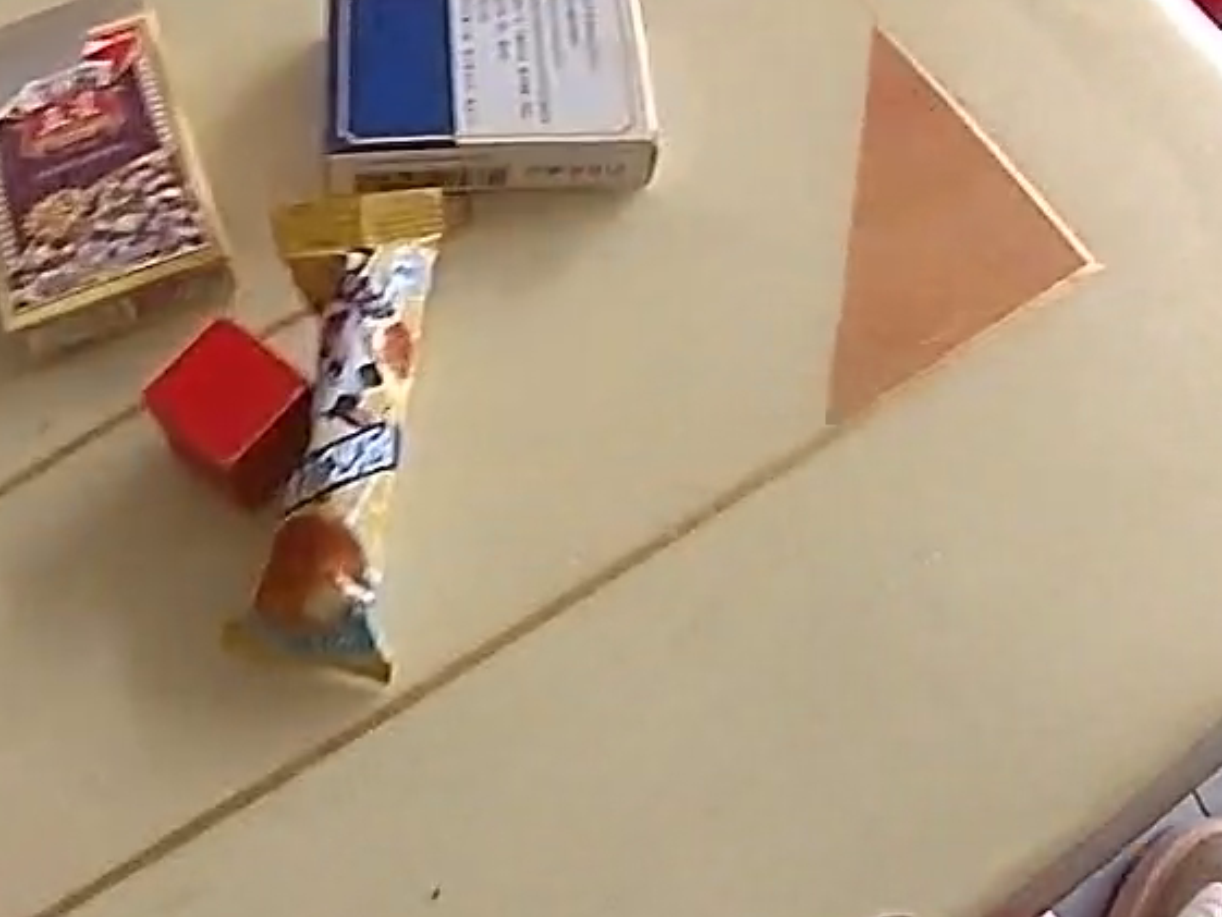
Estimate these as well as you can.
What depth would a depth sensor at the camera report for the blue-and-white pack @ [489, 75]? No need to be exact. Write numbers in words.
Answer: Three hundred thirty-five millimetres.
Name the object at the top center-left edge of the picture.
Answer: It is a blue-and-white box with printed text on it.
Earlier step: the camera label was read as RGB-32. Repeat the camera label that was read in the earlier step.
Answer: The camera label was RGB-32.
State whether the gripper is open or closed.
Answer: The gripper's state can't be determined because its jaws aren't clearly visible in the photo.
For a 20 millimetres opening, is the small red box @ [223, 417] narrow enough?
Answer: No.
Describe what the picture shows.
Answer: A pale tabletop with thin brown lines and an orange-brown triangle holds a wrapped snack bar, a red block, a blue-and-white box and a small box with a purple picture on it.
